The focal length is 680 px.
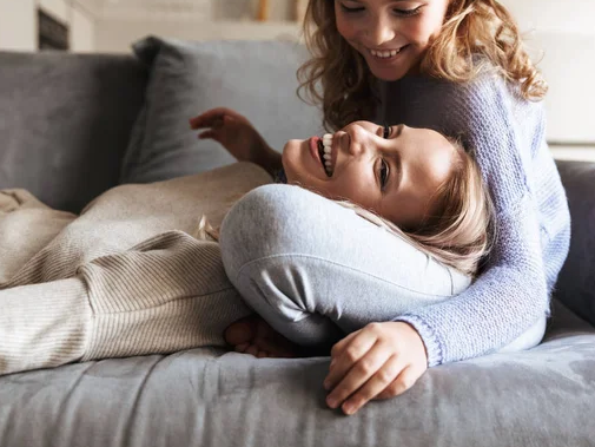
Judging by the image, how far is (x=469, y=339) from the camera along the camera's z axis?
82cm

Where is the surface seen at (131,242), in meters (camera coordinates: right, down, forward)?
(-0.26, 0.03, 1.06)

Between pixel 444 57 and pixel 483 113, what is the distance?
0.15 metres

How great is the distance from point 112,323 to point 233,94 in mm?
903

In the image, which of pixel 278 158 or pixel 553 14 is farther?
pixel 553 14

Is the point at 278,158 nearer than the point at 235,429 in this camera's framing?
No

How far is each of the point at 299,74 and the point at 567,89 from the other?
2.51 metres

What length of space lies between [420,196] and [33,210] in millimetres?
719

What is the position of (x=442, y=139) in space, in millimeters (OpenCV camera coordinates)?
(217, -125, 1016)

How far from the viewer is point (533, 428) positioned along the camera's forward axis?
2.28 feet

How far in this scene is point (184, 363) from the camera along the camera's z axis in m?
0.79

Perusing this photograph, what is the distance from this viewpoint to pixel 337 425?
696 millimetres

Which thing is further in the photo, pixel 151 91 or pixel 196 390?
pixel 151 91

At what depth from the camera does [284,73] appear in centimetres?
166

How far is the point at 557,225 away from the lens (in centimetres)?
119

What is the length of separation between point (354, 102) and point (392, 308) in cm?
70

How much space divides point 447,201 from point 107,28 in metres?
3.49

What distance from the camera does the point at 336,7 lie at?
1234mm

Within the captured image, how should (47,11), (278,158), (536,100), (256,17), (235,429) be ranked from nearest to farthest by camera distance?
1. (235,429)
2. (536,100)
3. (278,158)
4. (47,11)
5. (256,17)

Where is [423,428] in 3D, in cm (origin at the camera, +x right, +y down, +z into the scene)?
(13, 21, 69)

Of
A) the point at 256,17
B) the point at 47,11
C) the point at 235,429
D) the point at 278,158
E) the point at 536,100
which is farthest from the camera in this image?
the point at 256,17

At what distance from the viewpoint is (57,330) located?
77 cm

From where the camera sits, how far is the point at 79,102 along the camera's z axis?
5.43ft
